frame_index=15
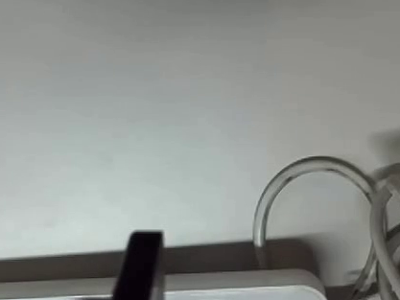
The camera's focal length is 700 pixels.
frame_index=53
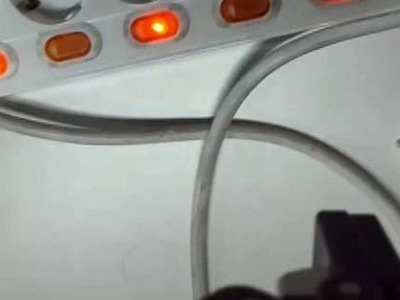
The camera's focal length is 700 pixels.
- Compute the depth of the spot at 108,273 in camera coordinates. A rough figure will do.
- Depth: 41 cm.
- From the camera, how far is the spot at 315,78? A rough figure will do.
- About 37 cm.
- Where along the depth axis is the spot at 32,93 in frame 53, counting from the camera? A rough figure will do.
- The spot at 32,93 in frame 53 sits about 38 cm away.
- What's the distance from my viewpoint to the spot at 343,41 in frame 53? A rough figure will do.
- 36 cm.
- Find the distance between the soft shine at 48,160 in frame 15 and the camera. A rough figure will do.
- The soft shine at 48,160 in frame 15 sits about 47 cm away.
